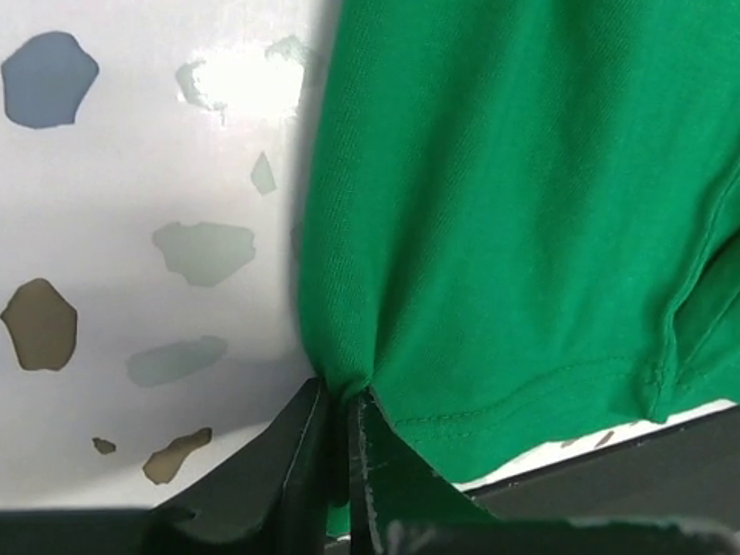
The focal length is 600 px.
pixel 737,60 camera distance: 15cm
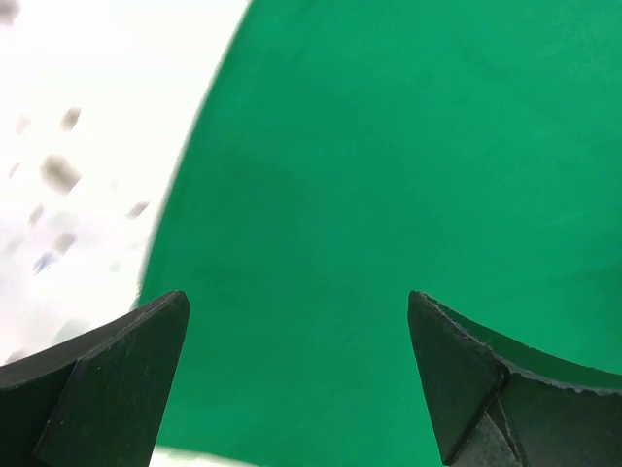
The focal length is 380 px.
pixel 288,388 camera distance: 26cm
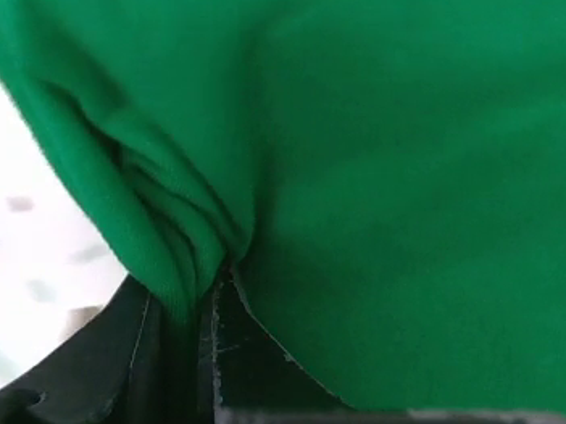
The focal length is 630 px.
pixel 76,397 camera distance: 7cm
